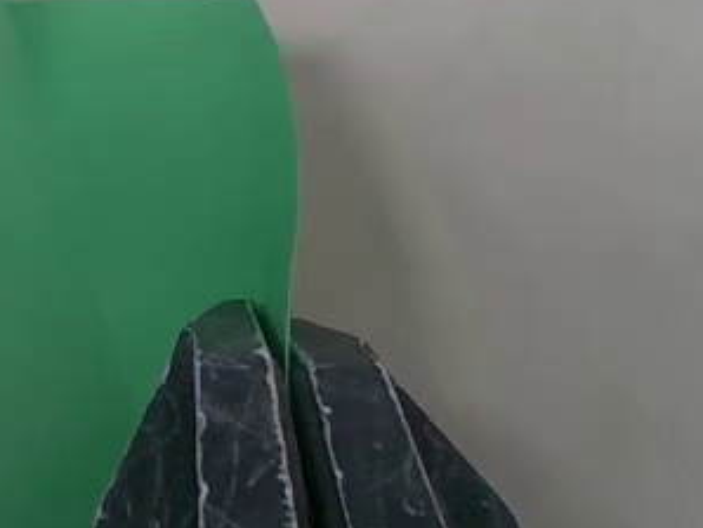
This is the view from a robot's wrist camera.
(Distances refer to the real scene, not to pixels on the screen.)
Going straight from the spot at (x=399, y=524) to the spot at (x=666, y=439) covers 1.9 inches.
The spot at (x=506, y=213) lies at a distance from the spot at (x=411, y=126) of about 0.7 inches.
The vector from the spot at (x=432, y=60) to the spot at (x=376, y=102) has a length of 0.4 inches.
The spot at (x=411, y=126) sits 5.0 inches from the camera.
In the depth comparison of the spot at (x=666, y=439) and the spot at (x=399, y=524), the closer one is the spot at (x=399, y=524).
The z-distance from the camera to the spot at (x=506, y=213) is 4.7 inches.
